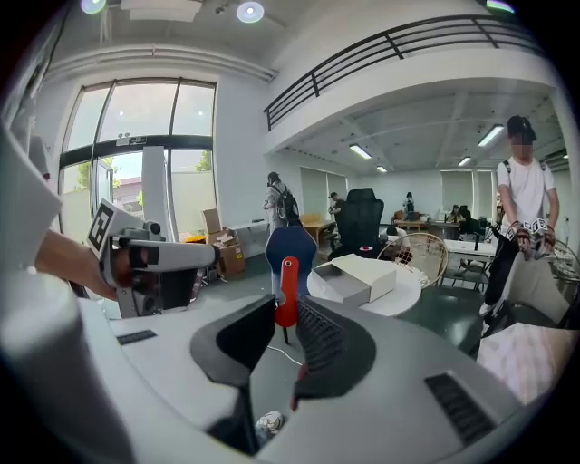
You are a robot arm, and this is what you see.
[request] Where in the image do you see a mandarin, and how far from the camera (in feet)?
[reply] No mandarin in view, so I can't say.
[request] depth of the spot at pixel x=315, y=236
Measure in feet. Answer in a sentence.
[reply] The spot at pixel x=315, y=236 has a depth from the camera of 11.7 feet.
[request] Give a pixel on any box, and its distance along the optical axis in feet.
[reply] x=357, y=276, 1.5 feet
